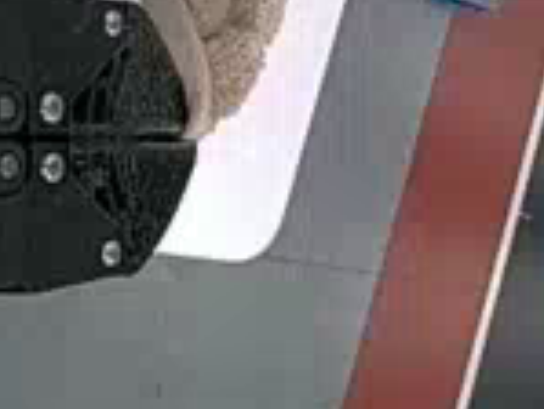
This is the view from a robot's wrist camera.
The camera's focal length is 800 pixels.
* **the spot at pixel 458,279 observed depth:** 288.0 centimetres
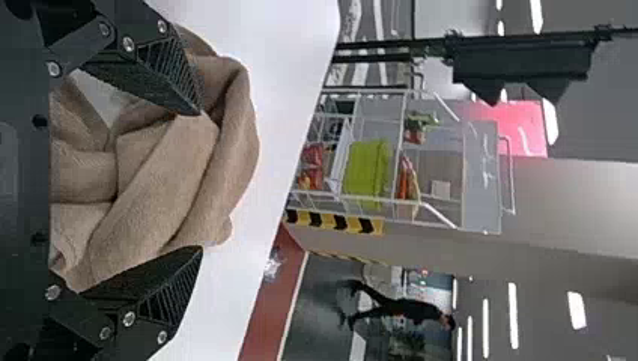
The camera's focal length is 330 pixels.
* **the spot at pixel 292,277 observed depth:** 298.2 centimetres
